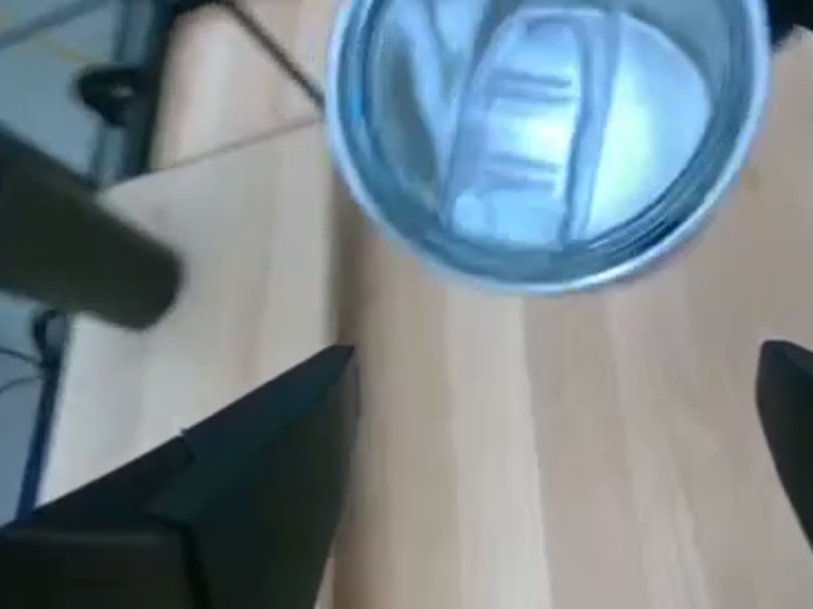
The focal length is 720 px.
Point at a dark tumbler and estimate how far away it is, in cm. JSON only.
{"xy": [7, 224], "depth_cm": 34.0}
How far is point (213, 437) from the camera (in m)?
0.07
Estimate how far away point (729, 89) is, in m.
0.14
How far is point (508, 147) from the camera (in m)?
0.16
